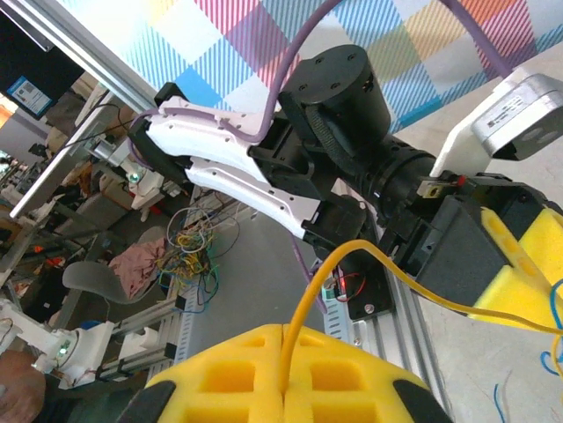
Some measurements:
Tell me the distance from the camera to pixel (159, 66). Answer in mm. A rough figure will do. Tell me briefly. The depth of pixel (159, 66) is 653 mm.
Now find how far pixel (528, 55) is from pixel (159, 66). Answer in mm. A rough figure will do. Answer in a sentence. The direct distance between pixel (159, 66) and pixel (528, 55) works out to 688 mm.
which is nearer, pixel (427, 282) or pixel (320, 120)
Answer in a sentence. Between pixel (320, 120) and pixel (427, 282), the nearer to the camera turns out to be pixel (427, 282).
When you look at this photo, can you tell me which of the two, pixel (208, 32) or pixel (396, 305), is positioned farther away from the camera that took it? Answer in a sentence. When pixel (208, 32) and pixel (396, 305) are compared by camera distance, the farther is pixel (208, 32).
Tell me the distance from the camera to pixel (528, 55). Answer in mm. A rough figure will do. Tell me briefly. The picture puts pixel (528, 55) at a depth of 633 mm.
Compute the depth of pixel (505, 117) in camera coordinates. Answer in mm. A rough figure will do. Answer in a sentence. Relative to the camera, pixel (505, 117) sits at a depth of 189 mm.
